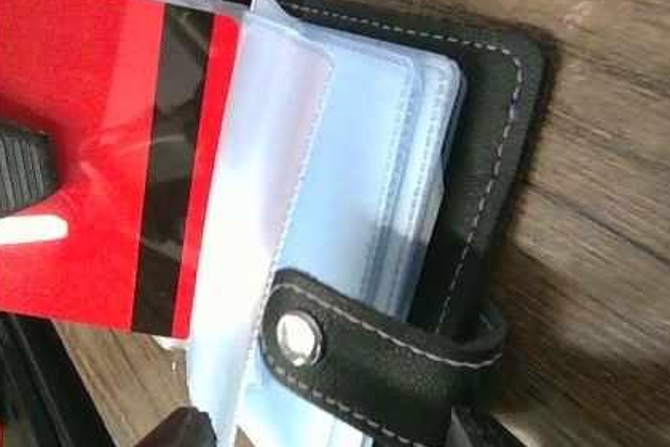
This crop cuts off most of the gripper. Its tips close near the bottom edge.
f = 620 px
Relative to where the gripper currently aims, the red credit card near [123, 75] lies 4.8 cm to the left and 4.1 cm up.
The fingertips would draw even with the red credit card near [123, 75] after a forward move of 7.1 cm.
